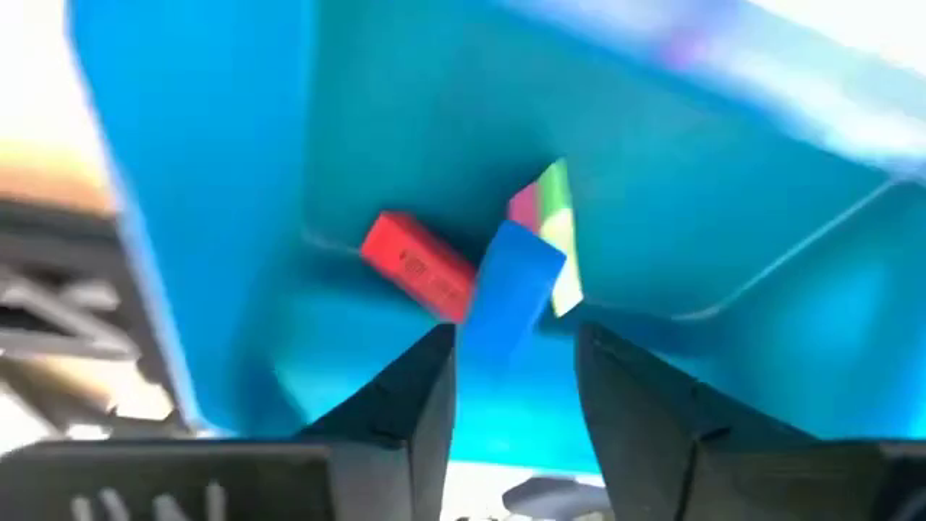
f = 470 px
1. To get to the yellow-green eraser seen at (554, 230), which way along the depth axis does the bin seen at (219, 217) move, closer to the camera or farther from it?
farther
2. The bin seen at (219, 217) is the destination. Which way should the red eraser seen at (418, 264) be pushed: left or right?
left
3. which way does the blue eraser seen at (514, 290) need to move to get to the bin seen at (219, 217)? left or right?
left
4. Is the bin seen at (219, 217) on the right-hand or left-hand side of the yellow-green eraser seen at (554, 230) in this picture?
left
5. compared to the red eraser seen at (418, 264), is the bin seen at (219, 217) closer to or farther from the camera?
closer
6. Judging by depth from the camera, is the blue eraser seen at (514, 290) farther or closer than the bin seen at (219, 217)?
farther
